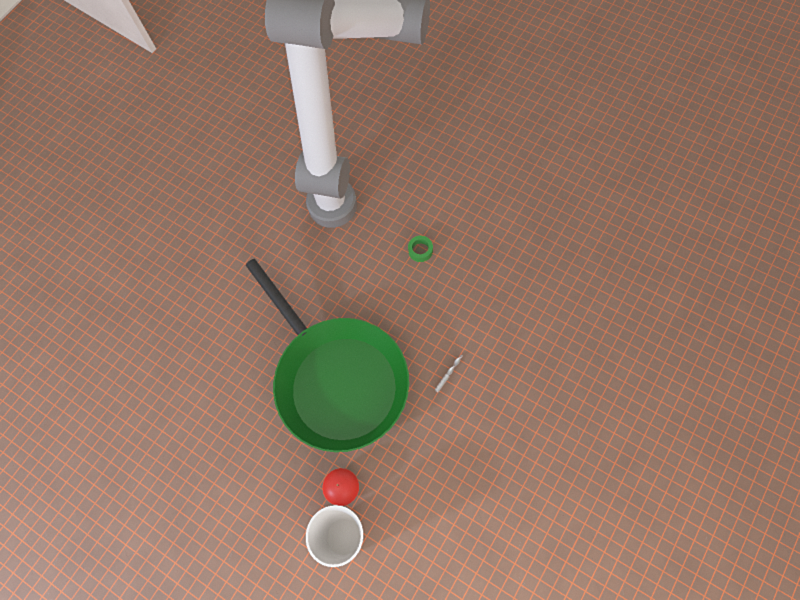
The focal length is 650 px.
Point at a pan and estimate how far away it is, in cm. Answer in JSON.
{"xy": [336, 378], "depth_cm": 118.1}
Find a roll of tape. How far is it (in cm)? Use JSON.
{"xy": [420, 241], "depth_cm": 126.3}
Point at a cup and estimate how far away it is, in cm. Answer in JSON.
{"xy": [334, 536], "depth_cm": 108.3}
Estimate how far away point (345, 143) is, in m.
1.37
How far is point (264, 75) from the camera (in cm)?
144.4
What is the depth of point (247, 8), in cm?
151.7
